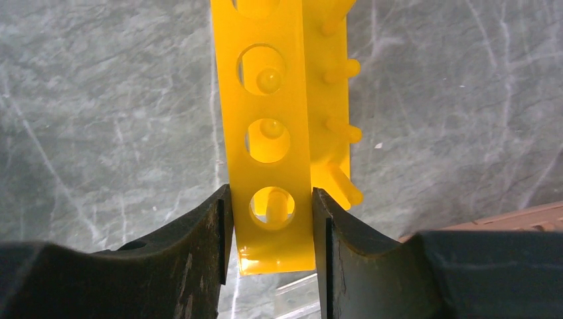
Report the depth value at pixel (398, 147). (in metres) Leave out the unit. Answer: 0.224
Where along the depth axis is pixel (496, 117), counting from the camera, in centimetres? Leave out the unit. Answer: 22.0
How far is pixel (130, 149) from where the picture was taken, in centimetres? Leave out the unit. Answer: 22.5
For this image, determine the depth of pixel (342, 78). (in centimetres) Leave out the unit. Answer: 18.3
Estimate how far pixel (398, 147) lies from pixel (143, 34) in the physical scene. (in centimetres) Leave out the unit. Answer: 20.9
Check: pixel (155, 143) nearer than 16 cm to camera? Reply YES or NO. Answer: NO
